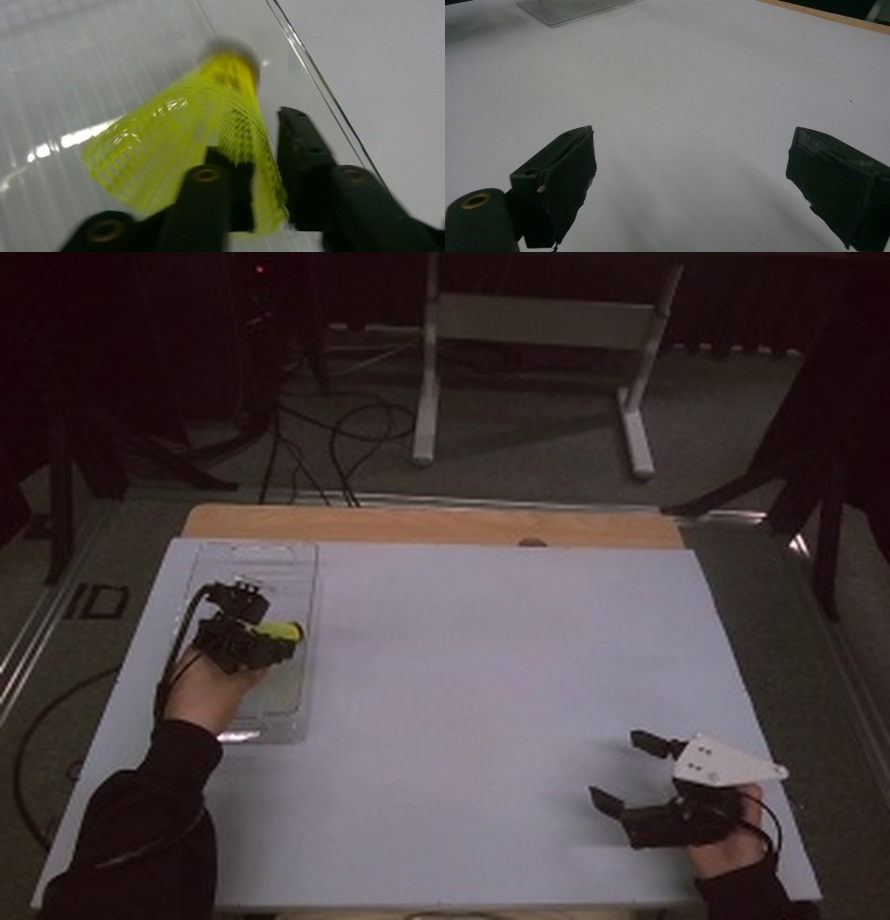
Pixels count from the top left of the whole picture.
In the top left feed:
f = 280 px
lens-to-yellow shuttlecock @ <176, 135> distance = 159 mm
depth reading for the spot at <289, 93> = 177 mm
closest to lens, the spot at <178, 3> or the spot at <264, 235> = The spot at <264, 235>
